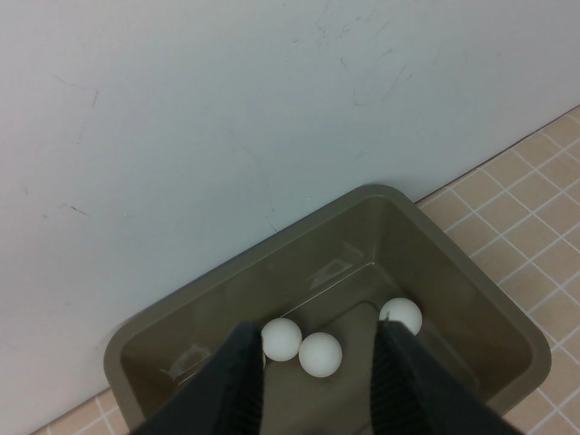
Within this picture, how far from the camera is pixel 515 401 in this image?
402 mm

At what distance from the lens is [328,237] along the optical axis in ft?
1.726

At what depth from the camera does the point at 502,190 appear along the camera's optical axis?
24.57 inches

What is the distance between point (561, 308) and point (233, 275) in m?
0.326

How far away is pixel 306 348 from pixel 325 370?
26mm

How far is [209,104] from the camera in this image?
1.166 ft

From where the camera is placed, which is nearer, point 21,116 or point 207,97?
point 21,116

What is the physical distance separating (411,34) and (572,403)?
352mm

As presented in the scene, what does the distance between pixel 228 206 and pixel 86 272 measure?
117 mm

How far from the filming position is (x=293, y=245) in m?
0.502

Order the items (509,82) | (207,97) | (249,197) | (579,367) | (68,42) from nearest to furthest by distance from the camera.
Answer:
(68,42) → (207,97) → (249,197) → (579,367) → (509,82)

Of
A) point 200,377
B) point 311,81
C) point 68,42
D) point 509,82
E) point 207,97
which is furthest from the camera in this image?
point 509,82

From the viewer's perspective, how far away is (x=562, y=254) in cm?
56.9

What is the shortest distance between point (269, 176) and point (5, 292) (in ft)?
0.673

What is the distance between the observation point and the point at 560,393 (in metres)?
0.488

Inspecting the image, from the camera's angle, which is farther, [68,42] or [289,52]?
[289,52]

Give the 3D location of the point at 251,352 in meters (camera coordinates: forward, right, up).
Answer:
(0.098, -0.007, -0.024)

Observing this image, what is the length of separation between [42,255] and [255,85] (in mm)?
180

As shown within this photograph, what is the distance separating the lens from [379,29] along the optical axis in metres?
0.394

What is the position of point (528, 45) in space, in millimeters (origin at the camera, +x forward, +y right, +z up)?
(522, 229, 166)

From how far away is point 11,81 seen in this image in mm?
274

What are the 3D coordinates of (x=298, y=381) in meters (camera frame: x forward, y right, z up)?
(0.514, 0.008, -0.155)
